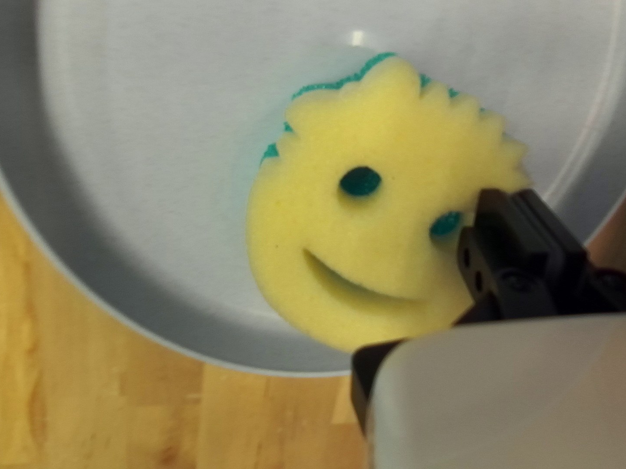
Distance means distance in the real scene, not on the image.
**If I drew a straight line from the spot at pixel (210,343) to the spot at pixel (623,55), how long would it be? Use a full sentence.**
The real-world distance between the spot at pixel (210,343) and the spot at pixel (623,55) is approximately 209 mm.

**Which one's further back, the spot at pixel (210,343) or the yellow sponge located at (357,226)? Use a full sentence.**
Of the spot at pixel (210,343) and the yellow sponge located at (357,226), the one sitting further away is the spot at pixel (210,343).

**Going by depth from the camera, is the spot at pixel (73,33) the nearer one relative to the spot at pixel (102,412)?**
yes

